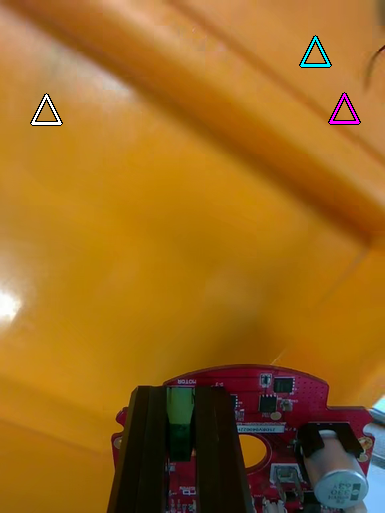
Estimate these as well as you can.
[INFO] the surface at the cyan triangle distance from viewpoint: 17 centimeters
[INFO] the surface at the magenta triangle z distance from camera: 18 centimeters
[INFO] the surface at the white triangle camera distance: 17 centimeters
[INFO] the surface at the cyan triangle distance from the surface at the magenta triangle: 4 centimeters
